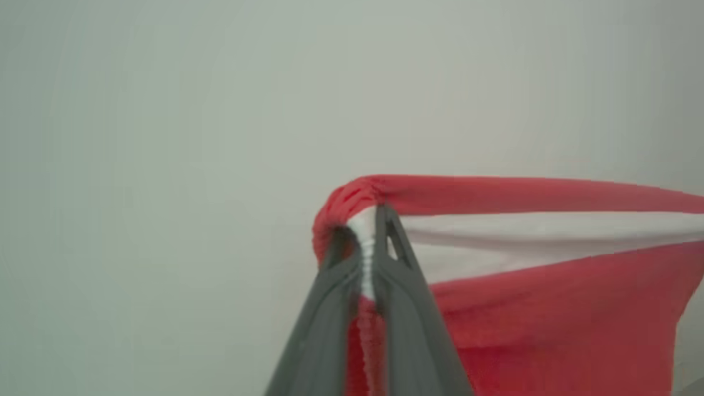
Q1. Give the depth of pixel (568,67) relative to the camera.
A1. 46.9 cm

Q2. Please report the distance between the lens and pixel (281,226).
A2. 38.8 cm

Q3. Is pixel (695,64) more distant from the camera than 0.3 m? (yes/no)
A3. yes

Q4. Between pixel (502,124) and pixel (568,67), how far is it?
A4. 13.0 cm

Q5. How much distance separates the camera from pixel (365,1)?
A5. 39.3 cm

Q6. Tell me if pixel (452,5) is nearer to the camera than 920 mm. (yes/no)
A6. yes

